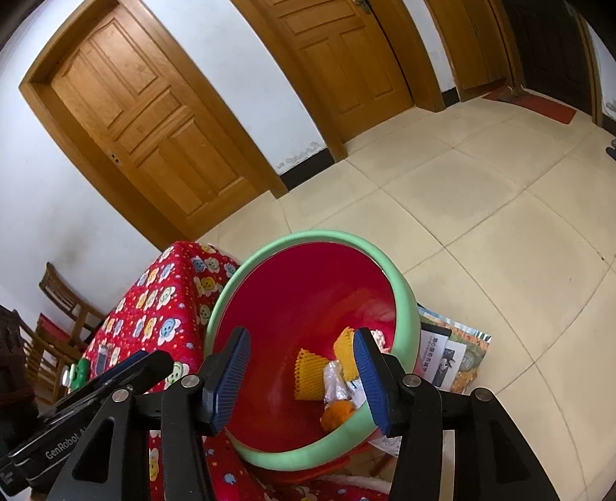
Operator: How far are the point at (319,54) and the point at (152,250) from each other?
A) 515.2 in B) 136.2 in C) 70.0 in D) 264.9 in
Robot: C)
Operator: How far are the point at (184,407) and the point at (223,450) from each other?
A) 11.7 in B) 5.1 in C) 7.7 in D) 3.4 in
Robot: B)
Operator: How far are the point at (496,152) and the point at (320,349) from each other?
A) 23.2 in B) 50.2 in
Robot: B)
